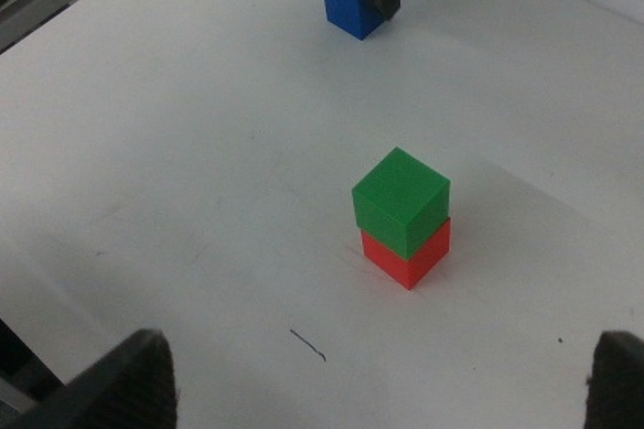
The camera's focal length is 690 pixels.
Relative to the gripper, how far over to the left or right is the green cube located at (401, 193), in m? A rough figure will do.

Right 0.03 m.

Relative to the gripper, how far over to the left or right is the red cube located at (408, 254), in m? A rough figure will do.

Right 0.04 m.

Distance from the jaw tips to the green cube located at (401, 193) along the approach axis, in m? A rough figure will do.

Roughly 0.35 m.

